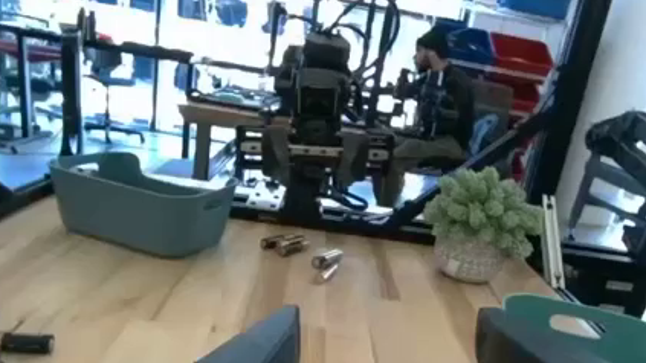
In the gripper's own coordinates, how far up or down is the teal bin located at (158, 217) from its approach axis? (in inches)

It's 3.4 in down in the gripper's frame.

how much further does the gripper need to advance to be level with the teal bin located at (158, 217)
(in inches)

14.7 in.

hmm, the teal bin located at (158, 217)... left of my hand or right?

I'd say left.

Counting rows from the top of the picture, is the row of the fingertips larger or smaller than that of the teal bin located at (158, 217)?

The row number is larger for the fingertips.

